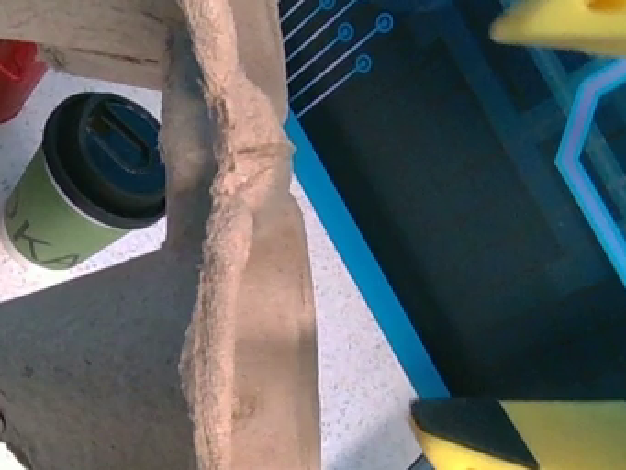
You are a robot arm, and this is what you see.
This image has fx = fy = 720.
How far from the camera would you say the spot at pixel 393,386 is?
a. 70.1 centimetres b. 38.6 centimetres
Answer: a. 70.1 centimetres
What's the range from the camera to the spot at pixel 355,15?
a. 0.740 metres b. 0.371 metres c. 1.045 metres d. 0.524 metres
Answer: a. 0.740 metres
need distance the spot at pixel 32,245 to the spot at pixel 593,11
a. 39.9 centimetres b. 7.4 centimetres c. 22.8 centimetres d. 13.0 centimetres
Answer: a. 39.9 centimetres
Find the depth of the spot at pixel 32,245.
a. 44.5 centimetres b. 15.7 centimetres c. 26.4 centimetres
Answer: a. 44.5 centimetres
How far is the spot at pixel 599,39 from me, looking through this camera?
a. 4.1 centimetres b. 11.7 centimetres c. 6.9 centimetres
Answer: b. 11.7 centimetres
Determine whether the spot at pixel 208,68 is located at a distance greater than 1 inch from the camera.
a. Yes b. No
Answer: a. Yes
